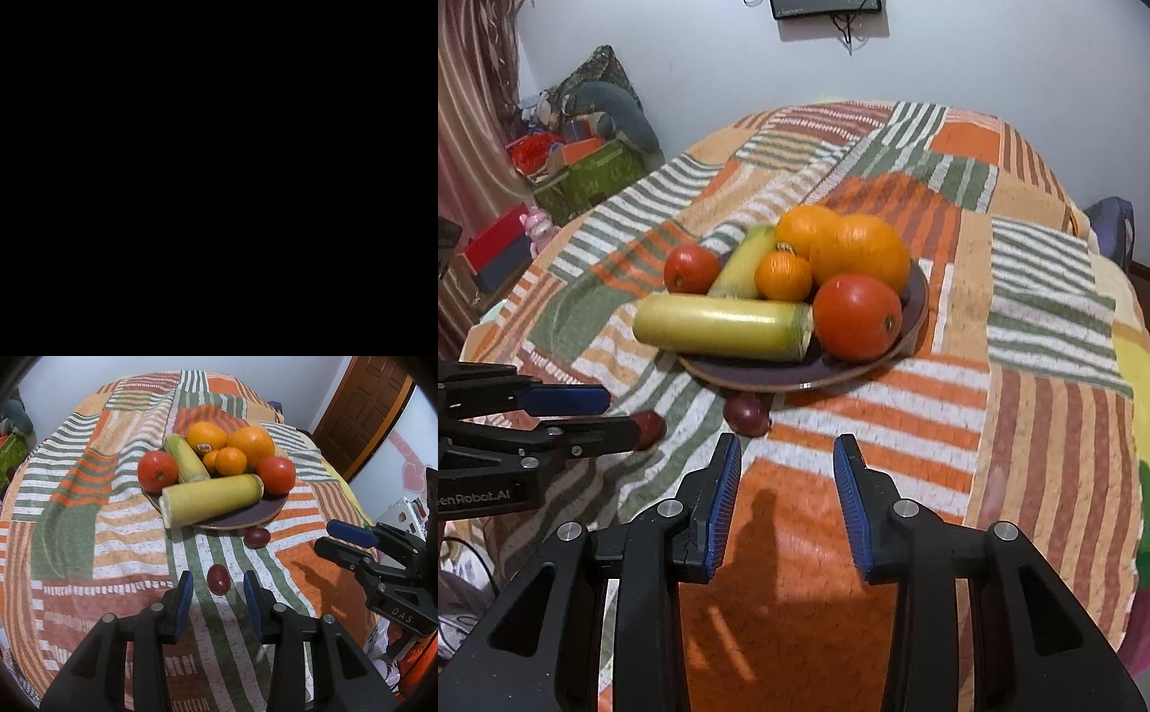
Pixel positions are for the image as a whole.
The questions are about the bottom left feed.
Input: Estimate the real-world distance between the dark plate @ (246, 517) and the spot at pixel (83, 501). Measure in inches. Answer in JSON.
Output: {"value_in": 8}
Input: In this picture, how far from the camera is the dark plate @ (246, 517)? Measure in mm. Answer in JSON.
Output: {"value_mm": 172}
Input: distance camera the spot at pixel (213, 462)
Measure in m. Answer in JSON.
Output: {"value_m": 0.19}
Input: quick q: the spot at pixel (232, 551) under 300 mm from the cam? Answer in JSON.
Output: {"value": true}
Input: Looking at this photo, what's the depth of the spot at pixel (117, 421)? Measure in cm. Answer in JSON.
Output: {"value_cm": 25}
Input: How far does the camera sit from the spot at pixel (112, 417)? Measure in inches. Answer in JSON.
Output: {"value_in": 10}
